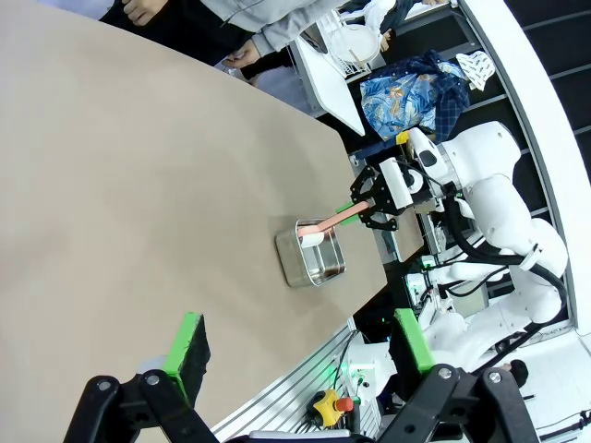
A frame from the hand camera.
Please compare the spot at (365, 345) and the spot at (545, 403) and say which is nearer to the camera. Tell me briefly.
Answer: Looks like the spot at (365, 345).
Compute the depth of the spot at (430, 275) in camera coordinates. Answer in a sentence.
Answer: It's roughly 2.0 m from the lens.
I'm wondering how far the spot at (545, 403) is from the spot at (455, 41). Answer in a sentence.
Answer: I'd say 4.7 m.
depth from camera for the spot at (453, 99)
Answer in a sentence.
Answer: It's roughly 1.5 m from the lens.
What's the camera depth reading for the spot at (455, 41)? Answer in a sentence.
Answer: Its depth is about 3.8 m.
